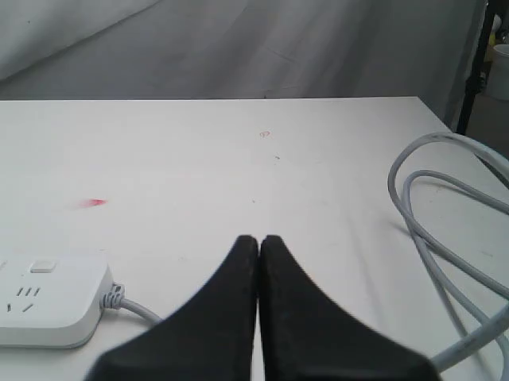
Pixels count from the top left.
what sideways move puts the gripper in line with the switch at column 43, row 265 (mm)? 168 millimetres to the left
The switch at column 43, row 265: still ahead of the fingertips after they advance 130 millimetres in the direction they face? yes
